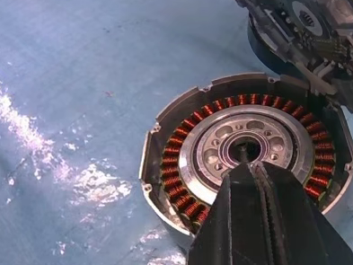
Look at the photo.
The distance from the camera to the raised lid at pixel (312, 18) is 12.0 centimetres.
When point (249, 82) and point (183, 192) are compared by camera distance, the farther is point (249, 82).
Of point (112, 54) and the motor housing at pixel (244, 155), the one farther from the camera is point (112, 54).
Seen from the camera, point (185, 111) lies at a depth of 18.7 centimetres.
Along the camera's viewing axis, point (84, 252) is 17.8 centimetres out.
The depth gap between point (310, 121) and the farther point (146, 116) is 6.9 centimetres.
